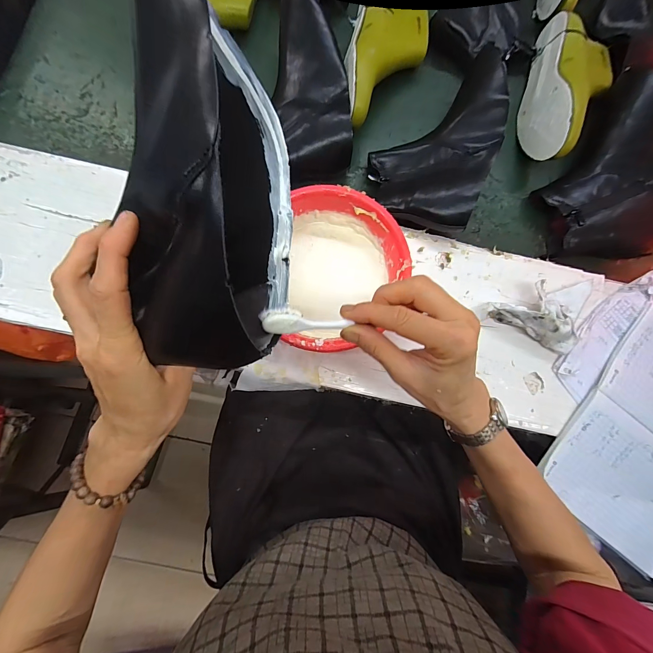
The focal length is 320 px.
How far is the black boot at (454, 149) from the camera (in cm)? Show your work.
Edges: (371, 192), (506, 66)
Physical size ≈ 26.8 cm
Apparent size = √((506 − 371)² + (192 − 66)²) = 185 px
Depth = focal length × physical size ÷ apparent size = 320 × 26.8 ÷ 185 = 46.4 cm
